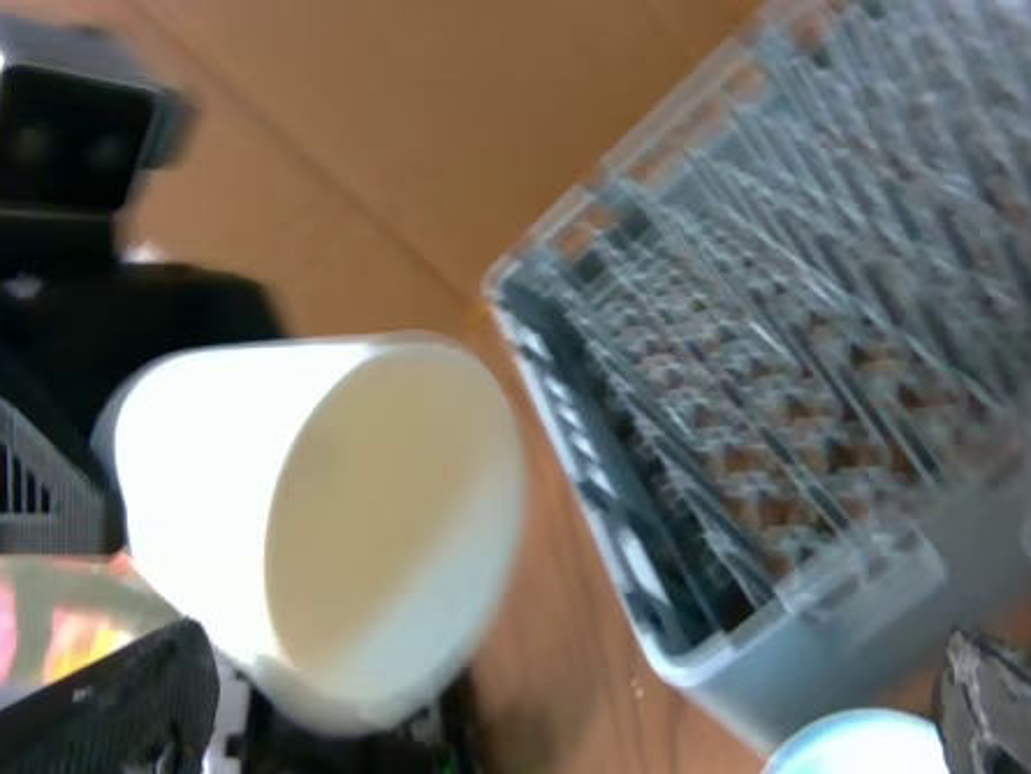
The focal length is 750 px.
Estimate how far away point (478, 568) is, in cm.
15.8
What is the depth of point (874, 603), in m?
0.338
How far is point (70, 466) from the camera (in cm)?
15.4
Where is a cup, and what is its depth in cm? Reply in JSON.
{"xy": [311, 459], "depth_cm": 13.1}
